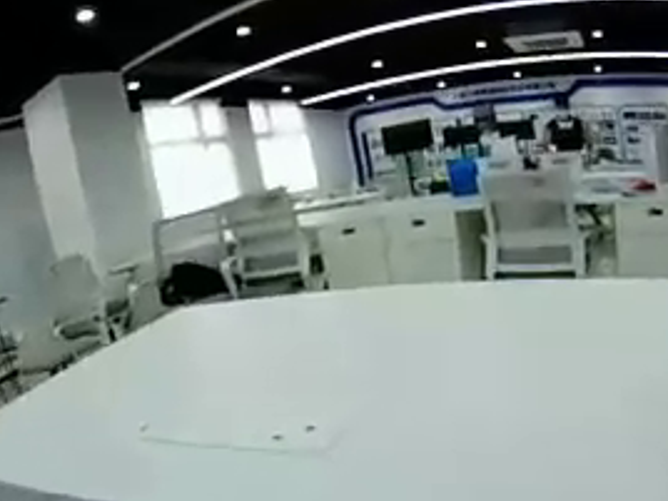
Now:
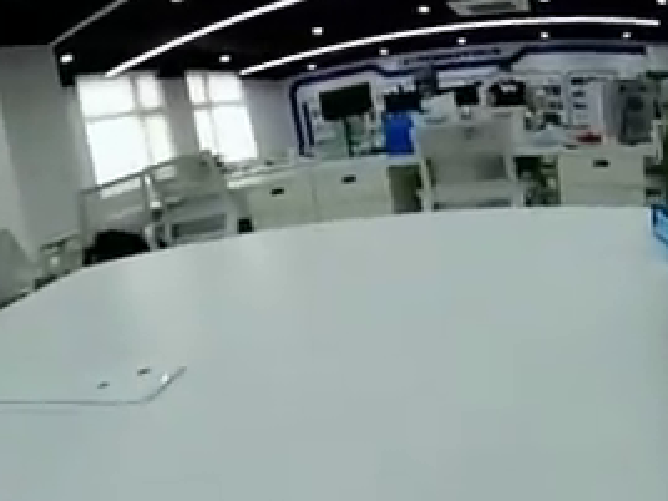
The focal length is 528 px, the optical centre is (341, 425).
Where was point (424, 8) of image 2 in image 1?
[481, 43]
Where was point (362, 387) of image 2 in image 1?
[489, 450]
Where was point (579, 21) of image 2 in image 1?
[631, 55]
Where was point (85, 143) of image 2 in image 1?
[150, 169]
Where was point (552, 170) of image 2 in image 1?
[608, 214]
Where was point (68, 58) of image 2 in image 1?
[135, 85]
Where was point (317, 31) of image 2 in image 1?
[377, 64]
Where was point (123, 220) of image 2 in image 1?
[196, 252]
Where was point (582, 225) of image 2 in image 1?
[636, 301]
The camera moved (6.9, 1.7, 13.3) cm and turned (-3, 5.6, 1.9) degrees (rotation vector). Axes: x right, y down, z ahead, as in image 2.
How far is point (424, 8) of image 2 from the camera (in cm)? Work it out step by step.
In image 1: (481, 43)
Lens distortion: too large to triangulate
Depth ≈ 483.3 cm
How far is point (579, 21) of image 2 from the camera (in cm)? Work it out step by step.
In image 1: (631, 55)
Lens distortion: too large to triangulate
Depth ≈ 457.5 cm
